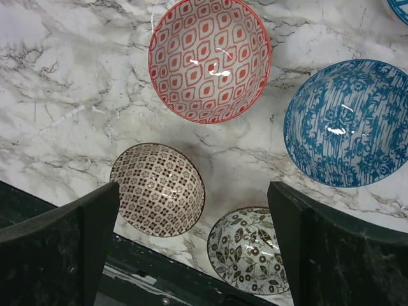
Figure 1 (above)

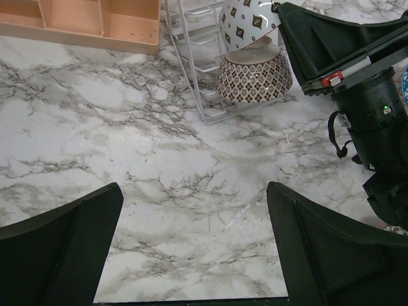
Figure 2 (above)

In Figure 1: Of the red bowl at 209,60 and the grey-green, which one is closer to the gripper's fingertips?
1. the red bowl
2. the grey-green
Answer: 1. the red bowl
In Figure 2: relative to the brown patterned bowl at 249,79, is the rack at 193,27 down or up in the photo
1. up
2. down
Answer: 1. up
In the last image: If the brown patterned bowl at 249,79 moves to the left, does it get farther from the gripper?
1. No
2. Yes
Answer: 1. No
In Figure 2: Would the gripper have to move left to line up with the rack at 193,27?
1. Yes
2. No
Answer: 1. Yes
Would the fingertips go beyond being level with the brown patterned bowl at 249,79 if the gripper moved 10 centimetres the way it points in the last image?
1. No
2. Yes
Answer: 1. No
